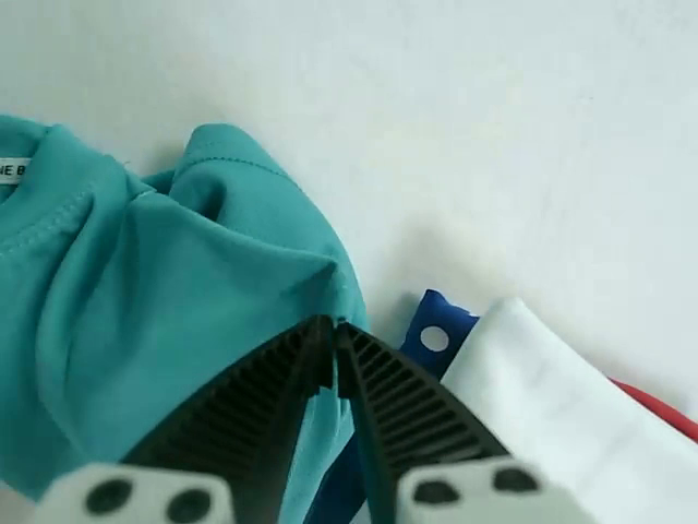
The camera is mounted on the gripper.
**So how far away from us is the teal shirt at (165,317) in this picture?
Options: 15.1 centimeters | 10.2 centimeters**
15.1 centimeters

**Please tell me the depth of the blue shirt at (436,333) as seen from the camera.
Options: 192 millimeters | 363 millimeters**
192 millimeters

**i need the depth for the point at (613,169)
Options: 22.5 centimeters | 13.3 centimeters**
22.5 centimeters

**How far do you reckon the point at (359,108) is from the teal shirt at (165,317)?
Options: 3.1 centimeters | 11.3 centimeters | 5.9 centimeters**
11.3 centimeters

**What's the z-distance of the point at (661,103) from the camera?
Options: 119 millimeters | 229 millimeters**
229 millimeters

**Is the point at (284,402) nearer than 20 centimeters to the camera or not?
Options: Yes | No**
Yes

